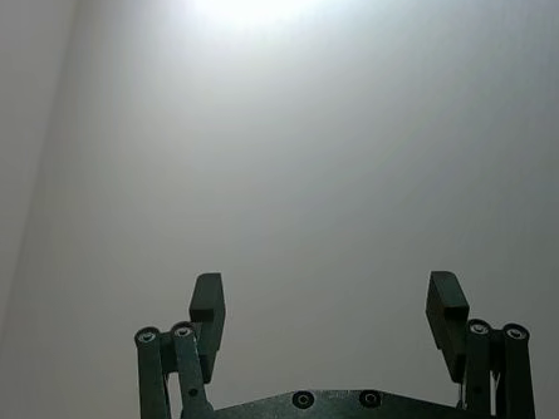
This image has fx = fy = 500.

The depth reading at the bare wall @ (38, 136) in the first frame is ninety-one centimetres.
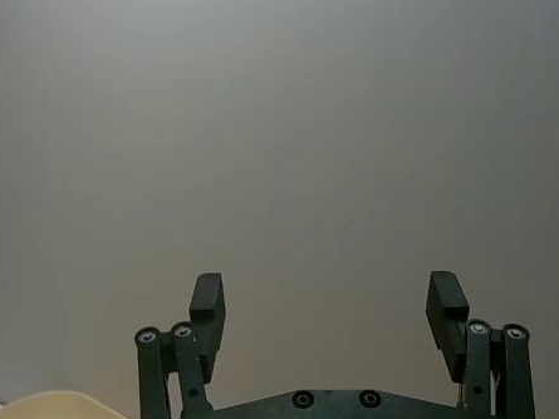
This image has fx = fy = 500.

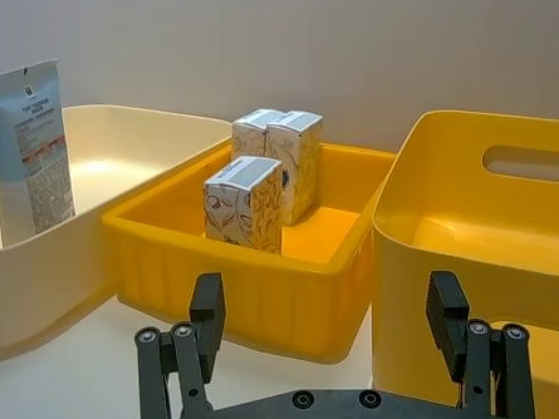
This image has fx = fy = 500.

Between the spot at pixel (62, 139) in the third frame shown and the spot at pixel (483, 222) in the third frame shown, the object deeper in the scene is the spot at pixel (483, 222) in the third frame shown.
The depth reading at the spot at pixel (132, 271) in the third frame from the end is seventy-three centimetres.
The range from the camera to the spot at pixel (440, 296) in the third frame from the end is sixteen centimetres.
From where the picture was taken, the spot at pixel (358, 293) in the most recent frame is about thirty-five centimetres away.
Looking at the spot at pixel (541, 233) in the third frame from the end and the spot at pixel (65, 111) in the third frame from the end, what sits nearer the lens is the spot at pixel (541, 233) in the third frame from the end.
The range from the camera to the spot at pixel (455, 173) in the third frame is forty-seven centimetres.
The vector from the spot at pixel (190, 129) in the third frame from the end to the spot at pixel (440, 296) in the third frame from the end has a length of fifty-eight centimetres.
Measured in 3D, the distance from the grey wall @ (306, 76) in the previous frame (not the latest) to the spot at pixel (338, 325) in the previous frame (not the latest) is twenty-four centimetres.
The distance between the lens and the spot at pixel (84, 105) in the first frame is eighty-seven centimetres.
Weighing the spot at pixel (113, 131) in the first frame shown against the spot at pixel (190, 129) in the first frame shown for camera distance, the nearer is the spot at pixel (190, 129) in the first frame shown.
